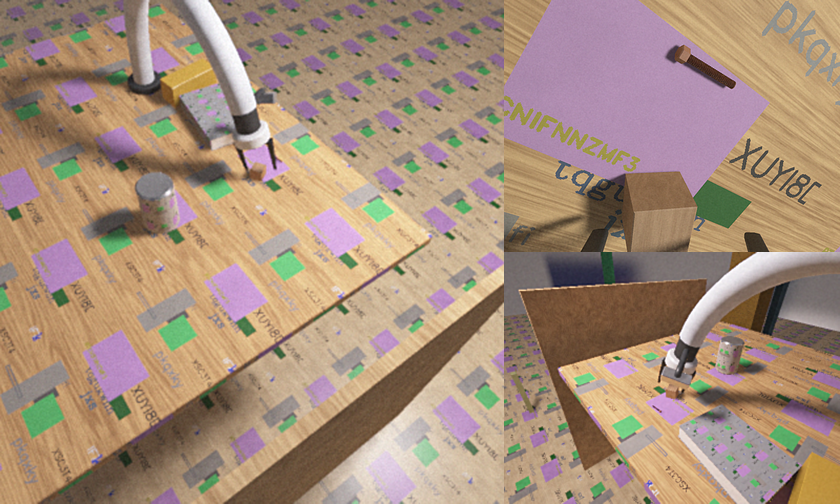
Of the spot at pixel [565, 211] and the block @ [658, 212], the more distant from the viewpoint is the spot at pixel [565, 211].
Of the spot at pixel [696, 244] and the spot at pixel [618, 153], the more distant from the viewpoint is the spot at pixel [696, 244].
Of the spot at pixel [759, 5] and the spot at pixel [790, 250], the more distant from the viewpoint is the spot at pixel [790, 250].
In camera coordinates, the bolt @ [702, 66] has a depth of 12 cm.
Relative to the camera, the spot at pixel [773, 8] sits at a depth of 12 cm.
As far as I can tell, the spot at pixel [650, 147] is 14 cm from the camera.
The distance from the bolt @ [702, 66] to the block @ [658, 212] is 6 cm.
